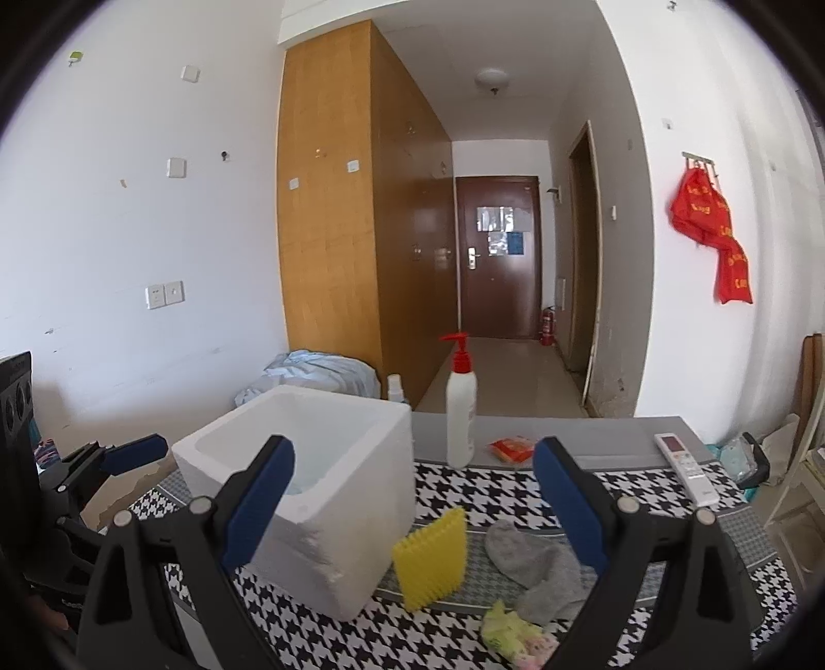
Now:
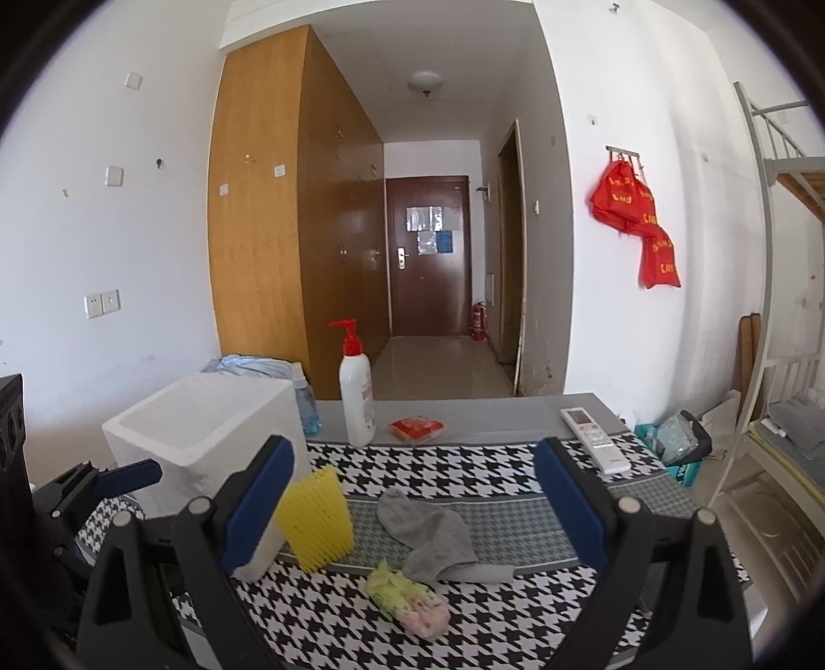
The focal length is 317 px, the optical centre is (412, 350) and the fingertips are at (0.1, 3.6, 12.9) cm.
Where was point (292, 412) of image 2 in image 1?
[406, 440]
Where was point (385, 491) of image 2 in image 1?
[493, 522]
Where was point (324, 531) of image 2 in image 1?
[439, 572]
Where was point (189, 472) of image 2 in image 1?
[303, 528]
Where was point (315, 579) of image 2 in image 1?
[418, 618]
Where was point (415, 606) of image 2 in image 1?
[531, 650]
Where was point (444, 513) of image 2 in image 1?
[556, 548]
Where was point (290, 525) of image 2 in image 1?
[406, 568]
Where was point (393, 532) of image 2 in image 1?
[502, 567]
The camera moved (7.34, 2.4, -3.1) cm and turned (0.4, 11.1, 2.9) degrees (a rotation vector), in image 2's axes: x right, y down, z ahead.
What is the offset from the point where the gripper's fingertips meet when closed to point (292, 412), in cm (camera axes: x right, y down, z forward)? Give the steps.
In image 1: (406, 440)
Lens distortion: too large to triangulate
Depth by eye ~ 32.6 cm
Right of the camera ~ -13.3 cm
Down from the camera ~ 6.8 cm
From the fingertips = (right, down, depth) - fingertips = (-13.3, 6.8, 32.6) - (0.1, 3.6, 12.9) = (-13.4, 3.2, 19.7) cm
Would closing now pinch that exact spot? no
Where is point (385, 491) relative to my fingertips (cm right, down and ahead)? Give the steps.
In image 1: (493, 522)
Lens distortion: too large to triangulate
Depth by eye ~ 34.9 cm
Right of the camera ~ -3.2 cm
Down from the camera ~ 16.8 cm
From the fingertips = (right, down, depth) - fingertips = (-3.2, 16.8, 34.9) - (0.1, 3.6, 12.9) = (-3.3, 13.2, 22.0) cm
Would closing now pinch that exact spot? no
